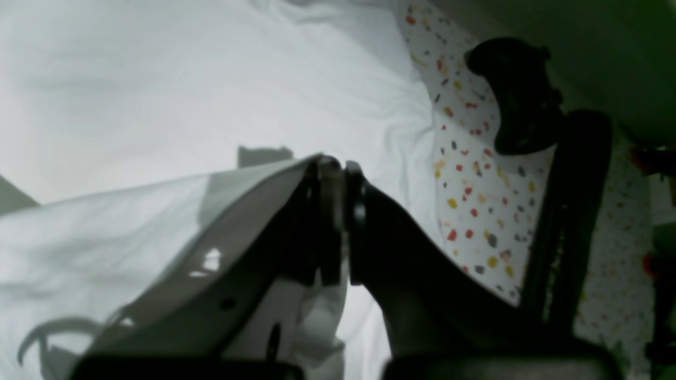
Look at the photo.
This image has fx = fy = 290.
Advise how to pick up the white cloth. Pinch a raised fold and lift gently.
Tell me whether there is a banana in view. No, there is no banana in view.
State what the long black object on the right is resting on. The long black object is resting on a white surface with red and yellow speckles.
Depth check: is the spot at (158, 78) in front of pixel (491, 249) from the camera's point of view? Yes.
